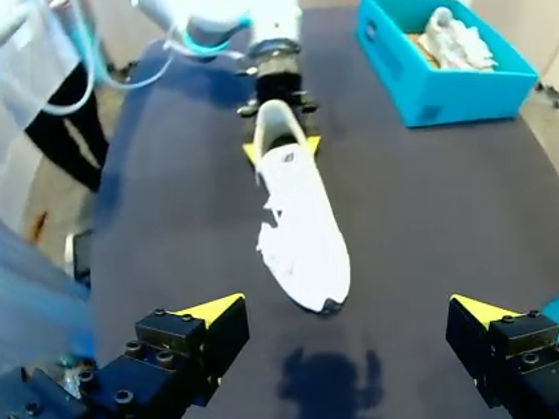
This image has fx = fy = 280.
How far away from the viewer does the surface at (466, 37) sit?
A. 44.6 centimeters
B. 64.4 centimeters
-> A. 44.6 centimeters
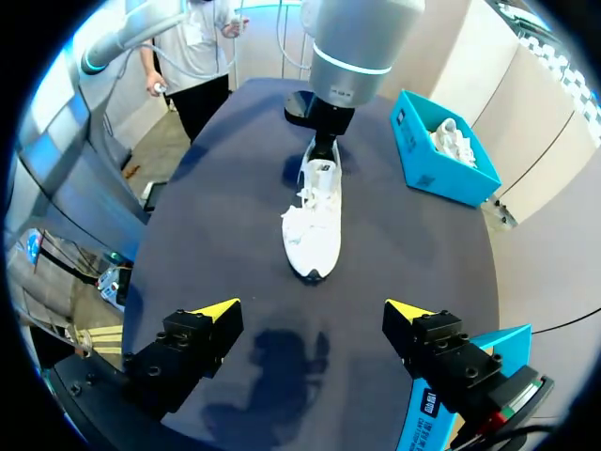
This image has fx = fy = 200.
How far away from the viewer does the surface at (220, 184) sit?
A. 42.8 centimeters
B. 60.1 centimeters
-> A. 42.8 centimeters
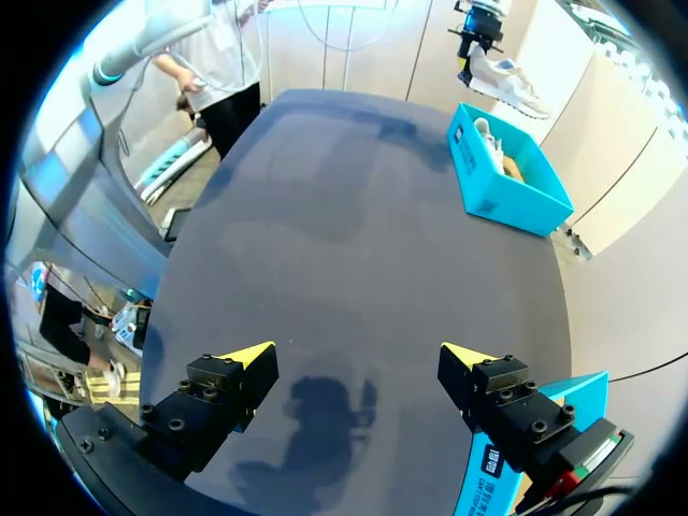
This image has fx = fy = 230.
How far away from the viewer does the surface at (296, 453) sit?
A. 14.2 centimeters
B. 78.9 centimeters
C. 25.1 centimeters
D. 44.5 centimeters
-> C. 25.1 centimeters
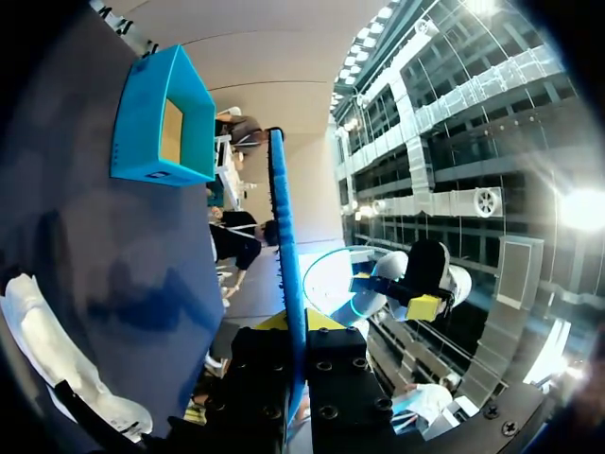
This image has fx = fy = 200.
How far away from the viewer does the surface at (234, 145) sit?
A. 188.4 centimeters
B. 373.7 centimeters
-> A. 188.4 centimeters
